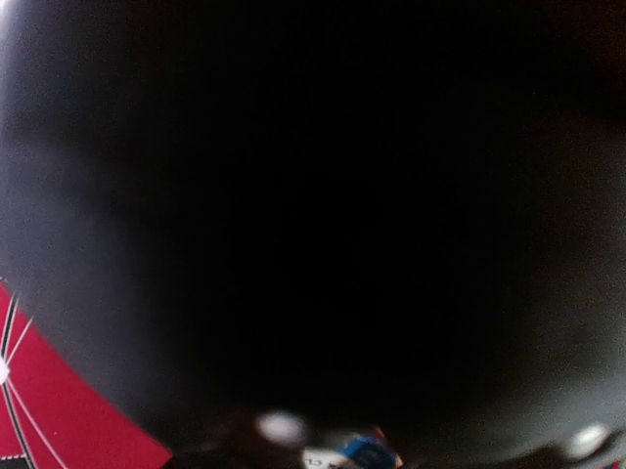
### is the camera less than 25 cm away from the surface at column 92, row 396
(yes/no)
yes

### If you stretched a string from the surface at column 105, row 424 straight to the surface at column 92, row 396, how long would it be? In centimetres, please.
1.3 cm

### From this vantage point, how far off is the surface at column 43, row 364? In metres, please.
0.108 m

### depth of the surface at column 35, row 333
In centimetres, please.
11.2 cm

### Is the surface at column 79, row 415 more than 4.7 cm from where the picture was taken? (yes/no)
yes

